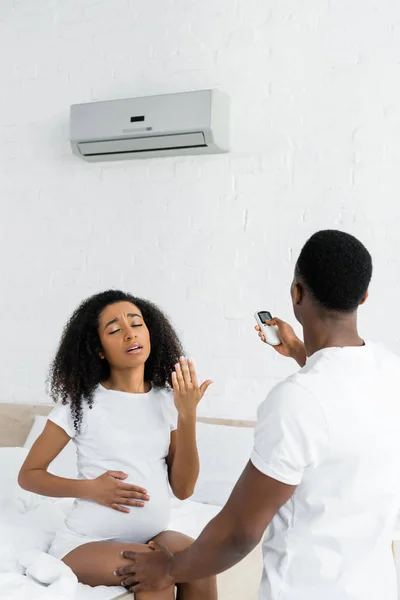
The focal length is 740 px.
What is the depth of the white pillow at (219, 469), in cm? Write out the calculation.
Endpoints: (225, 425), (218, 506)
Real size ≈ 31.9 cm
Size in the image = √((225 − 218)² + (506 − 425)²) = 81 px
Distance = focal length × real size ÷ size in the image = 740 × 31.9 ÷ 81 = 291.4 cm
